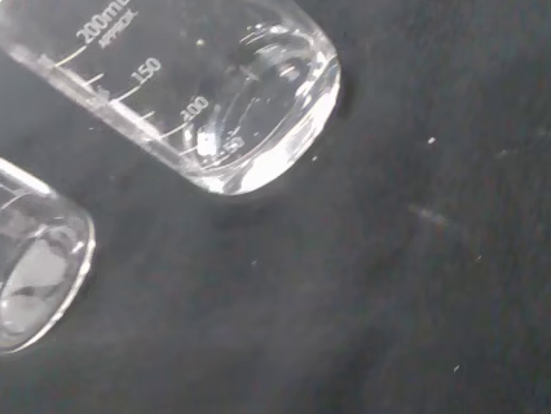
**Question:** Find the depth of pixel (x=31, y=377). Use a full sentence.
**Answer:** The range from the camera to pixel (x=31, y=377) is 279 mm.

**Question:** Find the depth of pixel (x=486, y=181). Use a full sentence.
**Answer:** The range from the camera to pixel (x=486, y=181) is 185 mm.

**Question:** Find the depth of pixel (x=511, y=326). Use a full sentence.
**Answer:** The range from the camera to pixel (x=511, y=326) is 161 mm.

